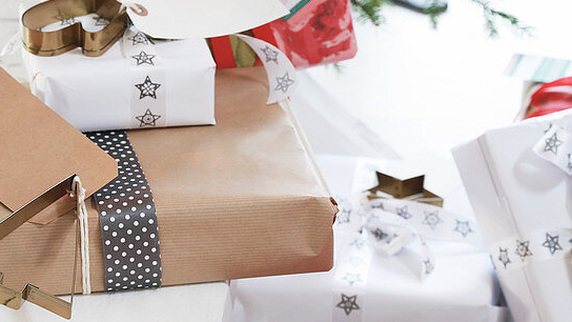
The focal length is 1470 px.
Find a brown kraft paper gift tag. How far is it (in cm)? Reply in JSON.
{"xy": [4, 134], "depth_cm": 93.0}
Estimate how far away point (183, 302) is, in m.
0.935
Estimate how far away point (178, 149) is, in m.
0.973
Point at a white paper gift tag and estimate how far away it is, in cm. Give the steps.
Position in the image: (198, 6)
Edges: (124, 4), (286, 6)
Apparent span = √((286 - 124)² + (6 - 4)²) = 162 px
True span ≈ 10.5 cm
Depth = focal length × true span / apparent span = 1470 × 10.5 / 162 = 95.3 cm
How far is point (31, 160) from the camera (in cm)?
92.0
